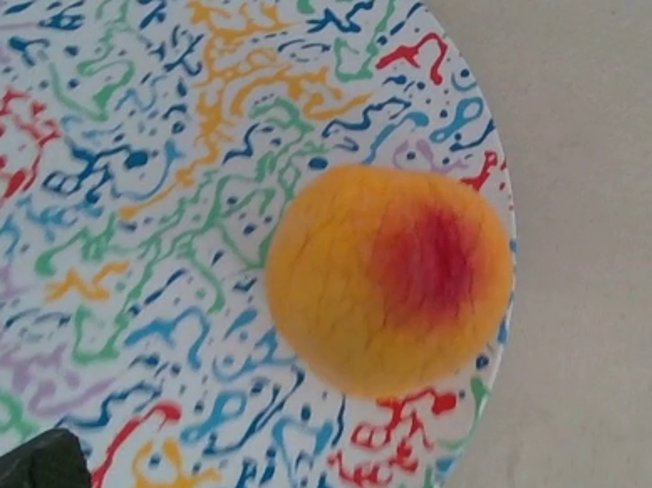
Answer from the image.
true width of the yellow-orange fruit at (388, 259): 6 cm
the yellow-orange fruit at (388, 259) z-depth: 15 cm
depth of the plate at (101, 66): 22 cm
